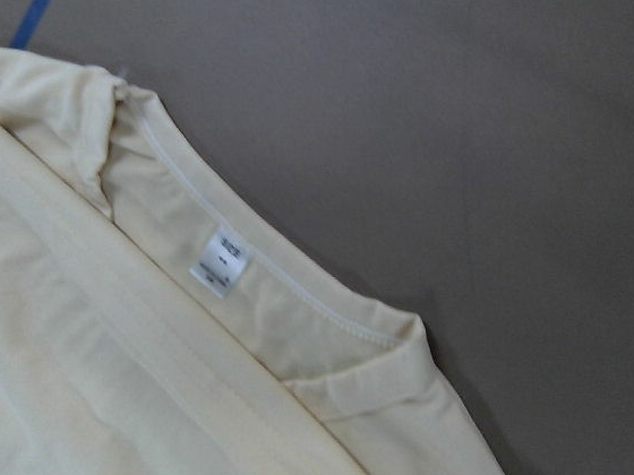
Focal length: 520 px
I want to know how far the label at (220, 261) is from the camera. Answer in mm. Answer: 246 millimeters
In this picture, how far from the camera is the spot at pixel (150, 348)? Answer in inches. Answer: 9.8 inches
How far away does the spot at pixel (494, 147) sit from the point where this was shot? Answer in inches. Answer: 7.8 inches
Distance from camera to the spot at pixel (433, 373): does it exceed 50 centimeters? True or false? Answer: False
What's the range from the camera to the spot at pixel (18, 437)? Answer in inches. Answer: 11.0 inches
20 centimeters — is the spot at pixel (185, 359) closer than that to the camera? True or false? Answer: False
